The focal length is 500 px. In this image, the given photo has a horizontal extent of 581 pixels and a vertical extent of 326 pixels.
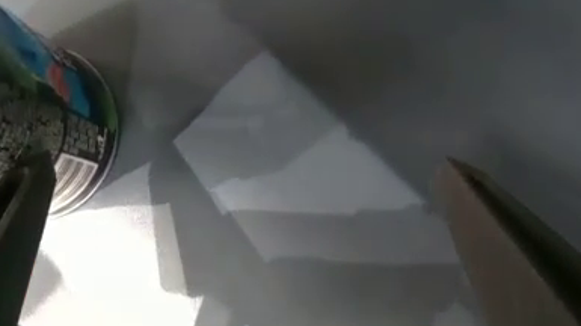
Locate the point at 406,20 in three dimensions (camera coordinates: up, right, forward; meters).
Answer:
(0.057, 0.045, 0.210)

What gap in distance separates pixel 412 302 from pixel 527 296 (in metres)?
0.103

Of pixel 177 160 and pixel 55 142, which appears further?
pixel 177 160

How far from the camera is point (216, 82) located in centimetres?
20.6

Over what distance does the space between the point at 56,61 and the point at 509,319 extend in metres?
0.140

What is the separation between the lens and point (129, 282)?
189 mm

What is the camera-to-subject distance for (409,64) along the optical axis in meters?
0.208

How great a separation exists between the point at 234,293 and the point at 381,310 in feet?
0.184

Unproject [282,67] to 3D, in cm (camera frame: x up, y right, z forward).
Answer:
(4.0, -0.4, 20.9)

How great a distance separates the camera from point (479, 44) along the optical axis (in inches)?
8.17

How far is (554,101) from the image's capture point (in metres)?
0.206

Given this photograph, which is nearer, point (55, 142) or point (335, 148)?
point (55, 142)

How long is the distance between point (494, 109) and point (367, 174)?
5.4cm

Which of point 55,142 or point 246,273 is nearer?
point 55,142

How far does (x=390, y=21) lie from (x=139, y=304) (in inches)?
6.00

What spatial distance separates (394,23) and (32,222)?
6.37 inches

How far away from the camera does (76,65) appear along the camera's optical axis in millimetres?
167

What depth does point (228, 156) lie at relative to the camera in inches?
7.90

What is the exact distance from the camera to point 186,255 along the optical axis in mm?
192

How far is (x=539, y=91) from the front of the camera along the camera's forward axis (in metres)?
0.206

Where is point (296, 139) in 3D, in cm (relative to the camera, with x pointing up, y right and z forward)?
(0.9, 0.1, 20.3)
